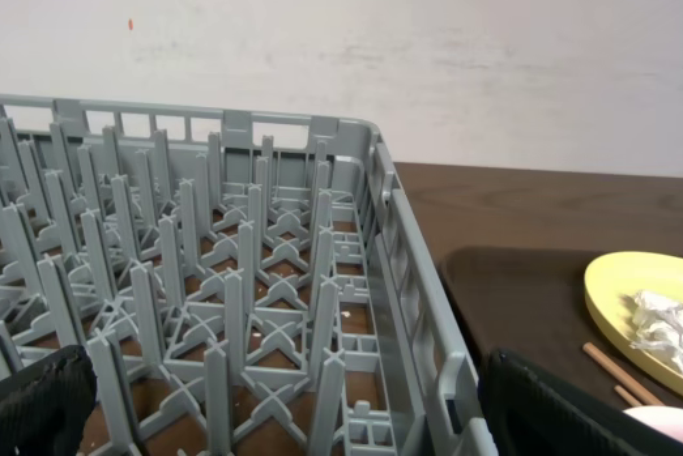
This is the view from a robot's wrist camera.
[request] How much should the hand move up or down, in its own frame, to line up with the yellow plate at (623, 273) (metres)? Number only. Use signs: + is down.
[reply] 0.140
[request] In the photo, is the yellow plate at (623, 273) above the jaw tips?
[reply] yes
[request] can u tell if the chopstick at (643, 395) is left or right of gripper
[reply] right
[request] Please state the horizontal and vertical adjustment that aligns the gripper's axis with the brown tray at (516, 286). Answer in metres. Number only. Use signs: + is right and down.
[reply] [0.212, 0.149]
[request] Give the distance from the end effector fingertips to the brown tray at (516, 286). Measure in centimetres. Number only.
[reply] 35.9
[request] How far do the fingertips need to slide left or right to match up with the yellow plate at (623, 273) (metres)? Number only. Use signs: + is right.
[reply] 0.312
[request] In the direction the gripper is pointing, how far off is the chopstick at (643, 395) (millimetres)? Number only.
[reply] 132
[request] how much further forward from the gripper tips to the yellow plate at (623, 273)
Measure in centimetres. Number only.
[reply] 25.5
